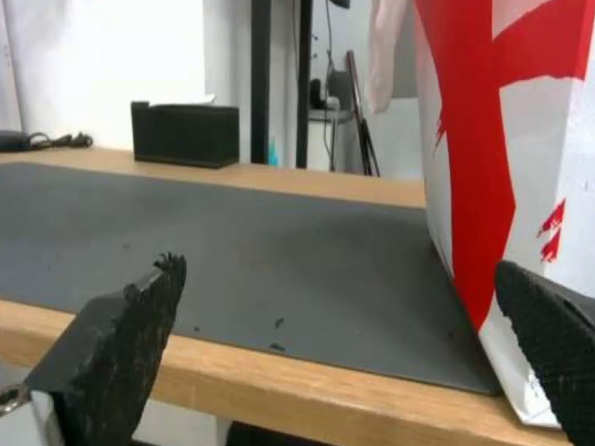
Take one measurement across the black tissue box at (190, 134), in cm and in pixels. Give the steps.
True span: about 22.6 cm
Endpoints: (133, 132), (238, 137)
Apparent span = sqrt((238 - 133)^2 + (137 - 132)^2) = 105 px
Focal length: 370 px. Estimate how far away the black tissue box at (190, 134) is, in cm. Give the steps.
Distance = focal length * true span / apparent span = 370 * 22.6 / 105 = 79.6 cm
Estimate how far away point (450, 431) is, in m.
0.217
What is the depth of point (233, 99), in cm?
103.5
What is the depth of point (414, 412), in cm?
22.3
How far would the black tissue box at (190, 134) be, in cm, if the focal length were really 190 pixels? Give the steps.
Distance = focal length * true span / apparent span = 190 * 22.6 / 105 = 40.9 cm
